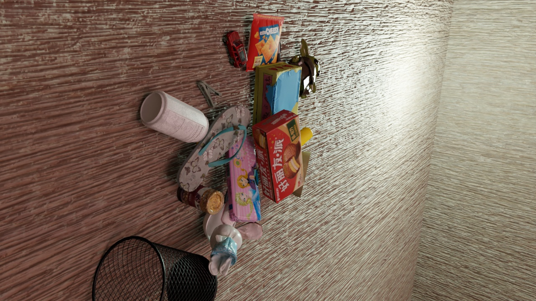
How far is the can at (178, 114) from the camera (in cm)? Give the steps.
Edges: (142, 102), (205, 134)
Physical size ≈ 15.1 cm
Apparent size = √((205 − 142)² + (134 − 102)²) = 71 px
Focal length ≈ 380 px
Distance from the camera = focal length × physical size / apparent size = 380 × 15.1 / 71 = 80.8 cm
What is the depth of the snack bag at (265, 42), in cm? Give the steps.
Edges: (262, 14), (252, 71)
Physical size ≈ 15.3 cm
Apparent size = √((262 − 252)² + (71 − 14)²) = 58 px
Distance from the camera = focal length × physical size / apparent size = 380 × 15.3 / 58 = 100.2 cm
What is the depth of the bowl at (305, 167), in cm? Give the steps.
Edges: (306, 151), (296, 196)
Physical size ≈ 15.0 cm
Apparent size = √((306 − 296)² + (196 − 151)²) = 46 px
Distance from the camera = focal length × physical size / apparent size = 380 × 15.0 / 46 = 123.9 cm
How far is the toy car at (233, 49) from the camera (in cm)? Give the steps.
Edges: (229, 31), (242, 67)
Physical size ≈ 9.4 cm
Apparent size = √((242 − 229)² + (67 − 31)²) = 38 px
Distance from the camera = focal length × physical size / apparent size = 380 × 9.4 / 38 = 94.0 cm
